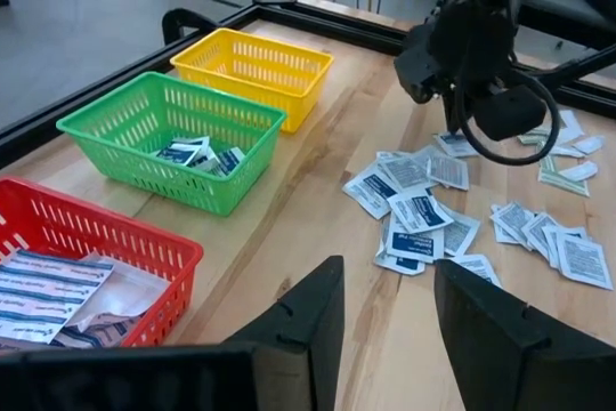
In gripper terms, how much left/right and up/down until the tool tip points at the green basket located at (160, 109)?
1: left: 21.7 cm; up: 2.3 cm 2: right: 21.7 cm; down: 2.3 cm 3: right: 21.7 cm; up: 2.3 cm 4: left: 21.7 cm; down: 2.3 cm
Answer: 1
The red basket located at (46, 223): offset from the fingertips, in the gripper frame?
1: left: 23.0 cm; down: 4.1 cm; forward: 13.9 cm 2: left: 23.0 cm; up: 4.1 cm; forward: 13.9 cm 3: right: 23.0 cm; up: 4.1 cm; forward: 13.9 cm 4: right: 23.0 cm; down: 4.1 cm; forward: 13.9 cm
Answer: 1
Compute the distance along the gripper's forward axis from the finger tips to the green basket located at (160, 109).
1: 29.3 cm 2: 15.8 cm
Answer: 1
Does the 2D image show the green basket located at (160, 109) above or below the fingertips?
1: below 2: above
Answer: 2
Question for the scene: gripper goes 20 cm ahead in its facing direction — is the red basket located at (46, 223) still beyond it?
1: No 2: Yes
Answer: 1
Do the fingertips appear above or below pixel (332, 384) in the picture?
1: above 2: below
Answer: 1
